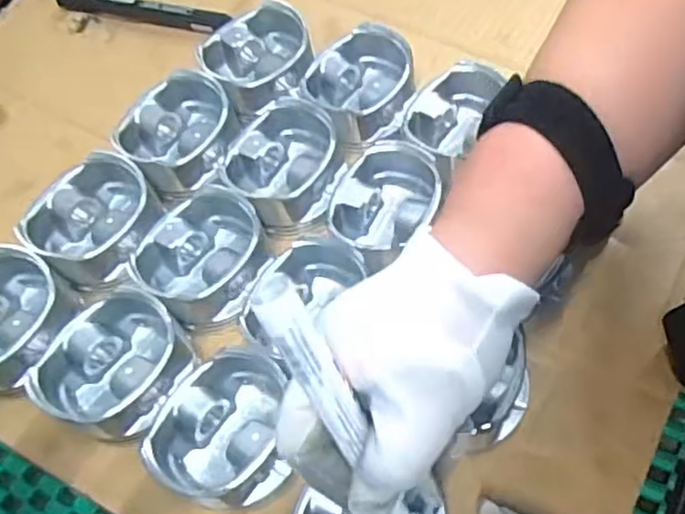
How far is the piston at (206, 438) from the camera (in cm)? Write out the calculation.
Edges: (233, 349), (233, 509)
Physical size ~ 8.5 cm
Apparent size = 509 - 349 = 160 px
Focal length ~ 660 px
Depth = focal length * physical size / apparent size = 660 * 8.5 / 160 = 35.1 cm
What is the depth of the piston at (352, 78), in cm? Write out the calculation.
Edges: (318, 106), (405, 39)
Physical size ~ 7.3 cm
Apparent size = sqrt((405 - 318)**2 + (106 - 39)**2) = 110 px
Depth = focal length * physical size / apparent size = 660 * 7.3 / 110 = 43.8 cm
